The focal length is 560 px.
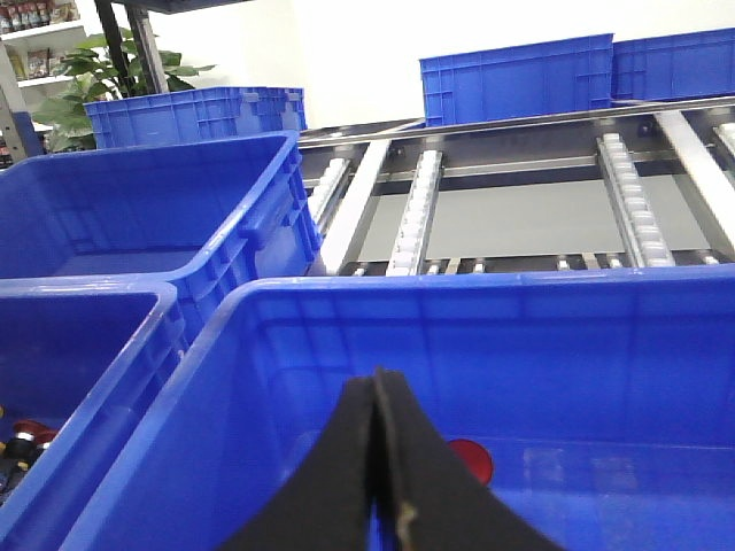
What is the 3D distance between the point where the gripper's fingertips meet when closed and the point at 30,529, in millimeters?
271

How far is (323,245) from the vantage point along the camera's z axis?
0.77m

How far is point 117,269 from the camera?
32.37 inches

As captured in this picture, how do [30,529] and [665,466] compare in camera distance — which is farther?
[665,466]

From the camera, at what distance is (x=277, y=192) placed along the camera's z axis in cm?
62.6

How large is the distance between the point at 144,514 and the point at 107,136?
1456 mm

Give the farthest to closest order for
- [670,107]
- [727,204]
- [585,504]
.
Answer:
1. [670,107]
2. [727,204]
3. [585,504]

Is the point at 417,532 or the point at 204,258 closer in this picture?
the point at 417,532

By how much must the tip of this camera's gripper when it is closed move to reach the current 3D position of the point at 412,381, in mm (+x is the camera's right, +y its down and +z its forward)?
(36, 62, 331)

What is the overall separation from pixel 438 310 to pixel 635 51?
1468 millimetres

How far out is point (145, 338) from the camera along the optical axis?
39.9 centimetres

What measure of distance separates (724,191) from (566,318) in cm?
45.3

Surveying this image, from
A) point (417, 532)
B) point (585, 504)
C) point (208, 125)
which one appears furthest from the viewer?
point (208, 125)

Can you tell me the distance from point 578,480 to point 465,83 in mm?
1089

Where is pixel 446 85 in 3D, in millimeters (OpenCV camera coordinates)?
(196, -422, 1352)

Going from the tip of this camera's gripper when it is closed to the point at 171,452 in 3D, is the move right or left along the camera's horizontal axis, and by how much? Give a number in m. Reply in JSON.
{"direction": "left", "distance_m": 0.115}

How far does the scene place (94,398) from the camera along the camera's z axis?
355 millimetres

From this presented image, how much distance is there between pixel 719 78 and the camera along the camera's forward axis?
1.51m

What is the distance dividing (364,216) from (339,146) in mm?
268

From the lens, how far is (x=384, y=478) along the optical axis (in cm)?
9.2

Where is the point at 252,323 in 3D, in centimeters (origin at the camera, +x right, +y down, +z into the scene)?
(-8.5, 4.6, 43.0)

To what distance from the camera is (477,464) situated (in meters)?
0.37

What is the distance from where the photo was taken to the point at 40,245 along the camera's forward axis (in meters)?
0.83

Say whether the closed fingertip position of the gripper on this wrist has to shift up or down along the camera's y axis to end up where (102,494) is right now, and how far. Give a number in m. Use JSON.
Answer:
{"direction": "down", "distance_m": 0.086}

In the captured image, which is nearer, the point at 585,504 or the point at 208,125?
the point at 585,504

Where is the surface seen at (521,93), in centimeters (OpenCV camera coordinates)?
(36.8, -39.4, 132.4)

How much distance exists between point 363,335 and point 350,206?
0.45 metres
